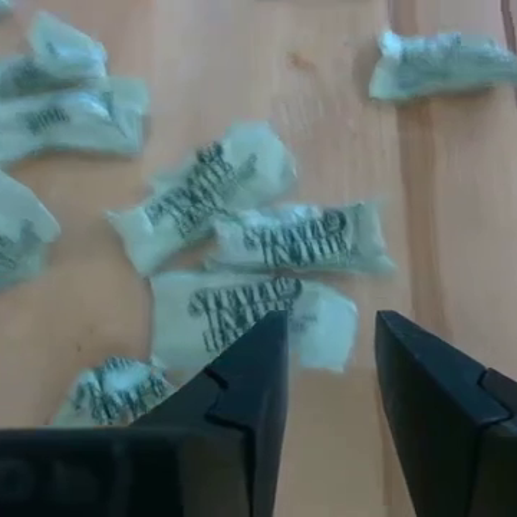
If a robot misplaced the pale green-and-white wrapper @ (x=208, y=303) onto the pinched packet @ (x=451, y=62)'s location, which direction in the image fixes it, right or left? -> Left
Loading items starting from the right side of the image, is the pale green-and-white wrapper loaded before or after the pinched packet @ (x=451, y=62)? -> After
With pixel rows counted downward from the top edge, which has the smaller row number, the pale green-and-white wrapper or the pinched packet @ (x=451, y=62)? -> The pinched packet
